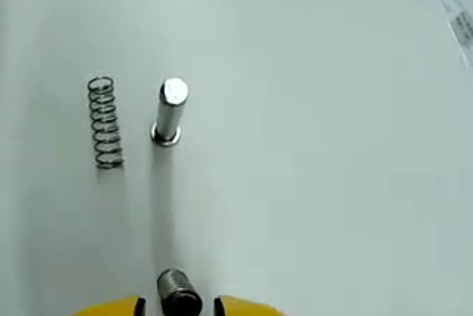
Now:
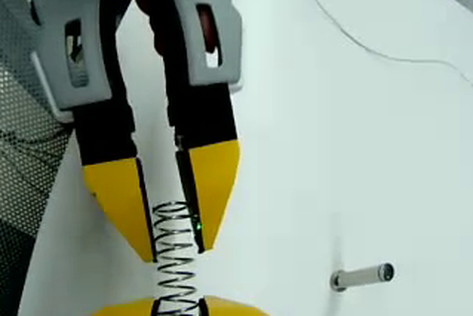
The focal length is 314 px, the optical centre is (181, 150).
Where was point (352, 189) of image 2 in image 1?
[171, 23]
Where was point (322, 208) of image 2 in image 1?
[128, 50]
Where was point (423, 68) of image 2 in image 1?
out of view
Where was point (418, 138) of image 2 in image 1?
out of view
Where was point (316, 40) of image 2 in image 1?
out of view
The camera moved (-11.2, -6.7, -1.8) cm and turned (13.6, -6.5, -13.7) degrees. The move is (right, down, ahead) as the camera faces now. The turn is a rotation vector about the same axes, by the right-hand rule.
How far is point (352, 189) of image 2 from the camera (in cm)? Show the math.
Same point in image 1: (171, 23)
Lens distortion: too large to triangulate
Depth ~ 23.6 cm
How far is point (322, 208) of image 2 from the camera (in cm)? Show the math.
Same point in image 1: (128, 50)
Lens distortion: too large to triangulate
Depth ~ 22.7 cm
